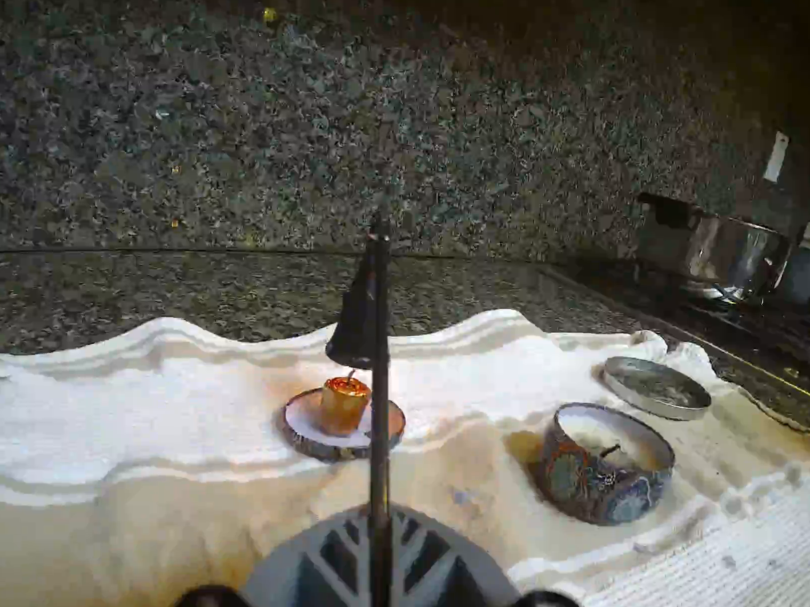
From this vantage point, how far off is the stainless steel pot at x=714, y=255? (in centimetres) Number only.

56.7

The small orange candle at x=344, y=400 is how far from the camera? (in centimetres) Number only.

23.1

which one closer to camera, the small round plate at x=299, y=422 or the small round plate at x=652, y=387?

small round plate at x=299, y=422

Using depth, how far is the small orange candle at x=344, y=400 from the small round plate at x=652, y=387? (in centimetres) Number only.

26.1

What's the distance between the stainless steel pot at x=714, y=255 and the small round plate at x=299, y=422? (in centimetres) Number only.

59.0

